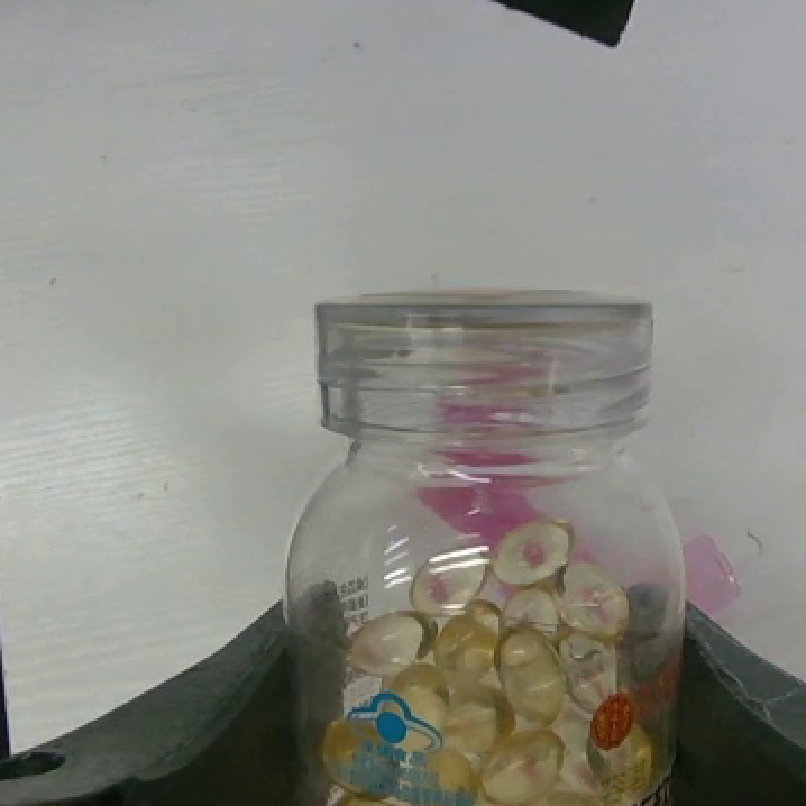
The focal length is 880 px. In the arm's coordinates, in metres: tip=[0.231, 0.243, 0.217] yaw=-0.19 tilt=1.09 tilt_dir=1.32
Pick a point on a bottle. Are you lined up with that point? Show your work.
Bottle: pixel (486, 584)
Where the gripper would land, going straight down: (487, 597)
Error right in the image ~ -0.007 m
Error up in the image ~ -0.004 m
Image right, in the arm's axes = (cos(yaw), sin(yaw)) = (cos(-0.19), sin(-0.19)) = (0.982, -0.189)
Image up, in the arm's axes = (-sin(yaw), cos(yaw)) = (0.189, 0.982)
Move = error right * image right + error up * image up = -0.007 * (0.982, -0.189) + (-0.004) * (0.189, 0.982) = (-0.008, -0.003) m
Goal = tip + move = (0.231, 0.243) + (-0.008, -0.003) = (0.223, 0.240) m
Distance to move = sqrt((-0.008)**2 + (-0.003)**2) = 0.009 m
Lined up (within 0.02 m)? 0.009 < 0.02, so yes
